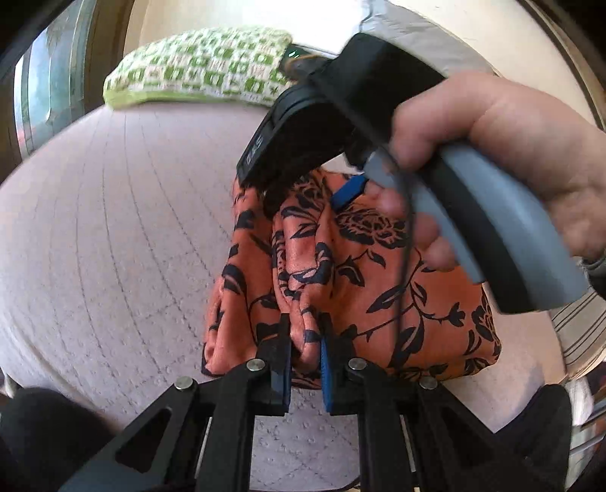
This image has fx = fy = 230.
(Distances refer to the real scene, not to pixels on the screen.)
Pixel (270, 379) and pixel (149, 287) sit about 0.133 m from each other.
Looking through the camera, pixel (270, 379) is about 0.072 m away.
Depth comparison of pixel (350, 381) and pixel (349, 293): the farther is pixel (349, 293).
The distance between the lens and pixel (149, 389) is 0.106 m.
